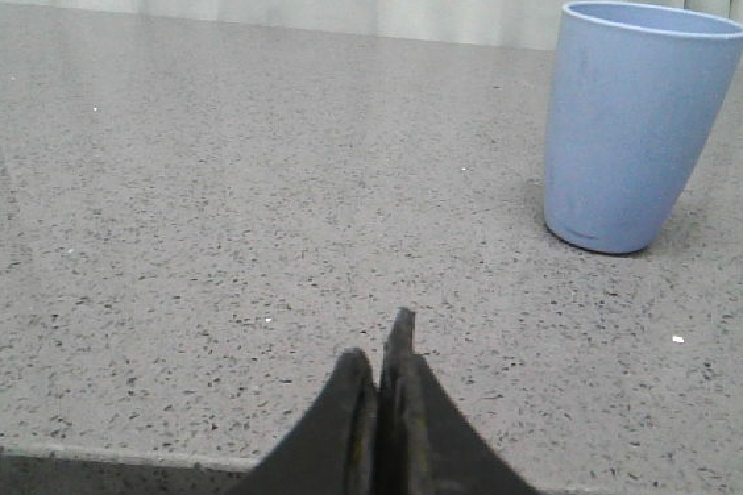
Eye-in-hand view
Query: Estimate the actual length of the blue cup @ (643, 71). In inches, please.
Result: Estimated 4.7in.
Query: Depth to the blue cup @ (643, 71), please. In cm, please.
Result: 26.0cm from the camera.
